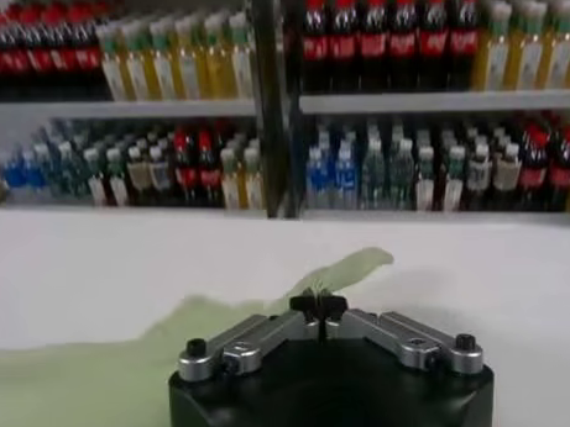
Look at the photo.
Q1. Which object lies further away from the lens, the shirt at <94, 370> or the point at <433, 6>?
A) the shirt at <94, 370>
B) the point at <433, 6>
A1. B)

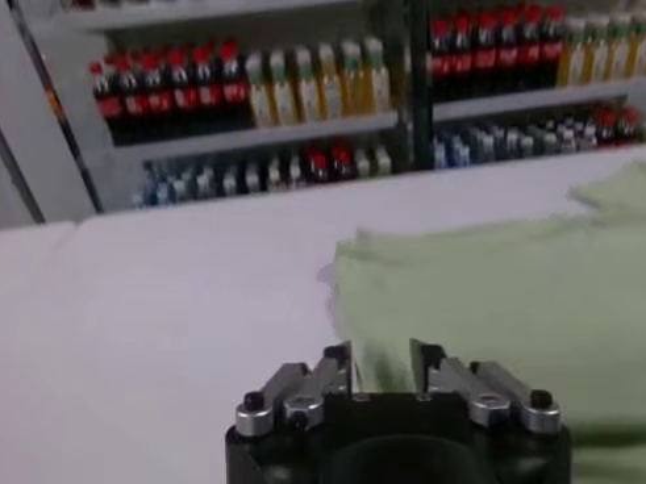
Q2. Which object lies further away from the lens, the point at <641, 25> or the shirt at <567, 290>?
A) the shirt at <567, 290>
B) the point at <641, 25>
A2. B)

